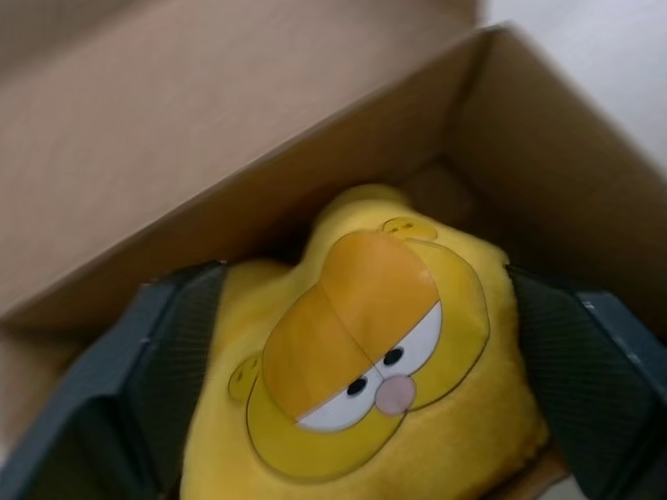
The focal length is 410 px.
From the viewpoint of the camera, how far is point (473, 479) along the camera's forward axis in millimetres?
83

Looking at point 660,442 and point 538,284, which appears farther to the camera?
point 538,284

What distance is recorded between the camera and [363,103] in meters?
0.10

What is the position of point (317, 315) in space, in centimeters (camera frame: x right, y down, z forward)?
(-0.4, 1.4, 9.6)

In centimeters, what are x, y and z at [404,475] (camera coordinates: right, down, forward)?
(1.5, 4.6, 8.4)

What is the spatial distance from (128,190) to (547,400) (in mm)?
109

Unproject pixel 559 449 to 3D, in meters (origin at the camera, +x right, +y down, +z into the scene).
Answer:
(0.044, 0.038, 0.078)

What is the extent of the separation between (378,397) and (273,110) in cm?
7.5

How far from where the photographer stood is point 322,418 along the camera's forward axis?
0.09 m

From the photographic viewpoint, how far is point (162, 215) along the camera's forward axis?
0.332 ft

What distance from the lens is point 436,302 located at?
0.297 ft

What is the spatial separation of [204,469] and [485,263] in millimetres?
81

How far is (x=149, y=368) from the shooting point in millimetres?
62

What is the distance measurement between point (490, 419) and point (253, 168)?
0.261ft

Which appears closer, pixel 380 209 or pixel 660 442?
pixel 660 442

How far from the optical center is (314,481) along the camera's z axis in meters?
0.09

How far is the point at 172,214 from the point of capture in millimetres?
102

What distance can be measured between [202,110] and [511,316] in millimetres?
95

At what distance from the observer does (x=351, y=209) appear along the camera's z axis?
111mm

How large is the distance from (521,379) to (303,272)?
0.189 ft
